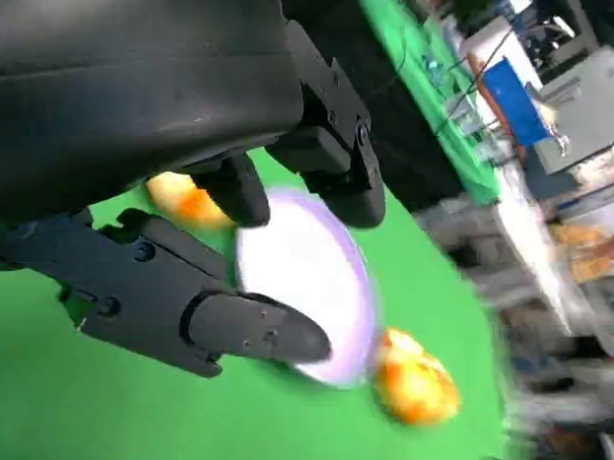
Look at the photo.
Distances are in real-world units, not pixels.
distance the spot at pixel (367, 316) to the spot at pixel (389, 209) - 27.0 centimetres
the spot at pixel (401, 128) depth (from camera) - 99.4 centimetres
the spot at pixel (389, 209) depth - 66.0 centimetres
camera proximity the spot at pixel (395, 164) vs the spot at pixel (551, 58) - the spot at pixel (395, 164)
camera depth of the spot at pixel (508, 158) - 109.2 centimetres
Euclidean distance the spot at pixel (508, 158) to the spot at pixel (489, 127) - 13.9 centimetres
